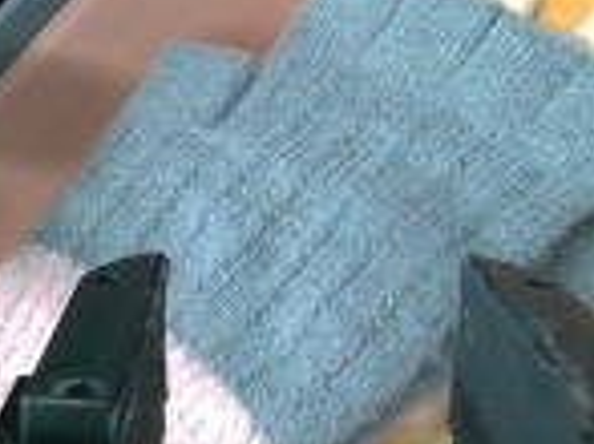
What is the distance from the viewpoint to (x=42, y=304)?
184mm

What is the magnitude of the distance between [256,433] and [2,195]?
123 mm

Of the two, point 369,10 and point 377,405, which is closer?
point 377,405

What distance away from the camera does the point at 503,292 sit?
0.307 ft

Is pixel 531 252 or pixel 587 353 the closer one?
pixel 587 353

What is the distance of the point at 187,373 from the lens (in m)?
0.17

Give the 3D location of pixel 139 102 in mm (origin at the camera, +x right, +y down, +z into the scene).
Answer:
(-38, -28, 208)

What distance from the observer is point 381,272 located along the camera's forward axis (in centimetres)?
16.5

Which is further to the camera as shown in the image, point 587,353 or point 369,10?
point 369,10

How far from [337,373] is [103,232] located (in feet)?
0.21

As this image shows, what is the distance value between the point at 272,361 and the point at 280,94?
66 millimetres

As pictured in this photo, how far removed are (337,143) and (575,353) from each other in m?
0.11

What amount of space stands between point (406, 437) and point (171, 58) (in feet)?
0.34

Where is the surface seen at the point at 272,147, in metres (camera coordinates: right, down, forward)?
(-0.006, -0.016, 0.190)

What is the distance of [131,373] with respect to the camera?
74 millimetres

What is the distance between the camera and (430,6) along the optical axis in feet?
0.65

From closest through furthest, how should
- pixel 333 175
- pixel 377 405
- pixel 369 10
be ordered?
pixel 377 405 < pixel 333 175 < pixel 369 10

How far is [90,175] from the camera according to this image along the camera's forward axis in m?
0.20

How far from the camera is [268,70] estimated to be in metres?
0.21

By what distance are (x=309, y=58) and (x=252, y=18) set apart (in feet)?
0.20

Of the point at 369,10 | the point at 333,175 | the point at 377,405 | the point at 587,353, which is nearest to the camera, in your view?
the point at 587,353

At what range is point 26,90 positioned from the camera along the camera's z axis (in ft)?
0.75

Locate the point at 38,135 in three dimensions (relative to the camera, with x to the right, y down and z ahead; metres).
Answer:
(-0.072, -0.024, 0.239)
